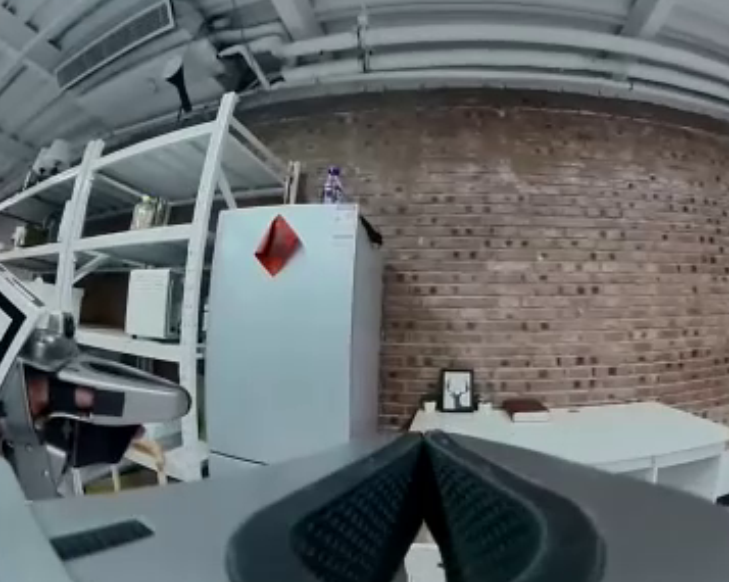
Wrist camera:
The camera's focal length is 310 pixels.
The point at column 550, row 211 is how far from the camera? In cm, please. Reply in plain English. In this image, the depth of the point at column 550, row 211 is roughly 135.4 cm.
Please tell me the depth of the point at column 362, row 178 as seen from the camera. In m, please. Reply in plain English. Measured from the camera, the point at column 362, row 178 is 1.627 m away.
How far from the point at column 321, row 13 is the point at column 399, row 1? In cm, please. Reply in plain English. The 3D distance between the point at column 399, row 1 and the point at column 321, row 13 comes to 46.3 cm.
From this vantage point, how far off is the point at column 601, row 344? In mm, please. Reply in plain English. The z-distance from the camera to the point at column 601, row 344 is 1223 mm.
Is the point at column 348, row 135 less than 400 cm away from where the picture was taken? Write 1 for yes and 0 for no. 1
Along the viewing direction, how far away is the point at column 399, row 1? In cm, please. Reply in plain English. In camera coordinates, the point at column 399, row 1 has a depth of 135.6 cm.
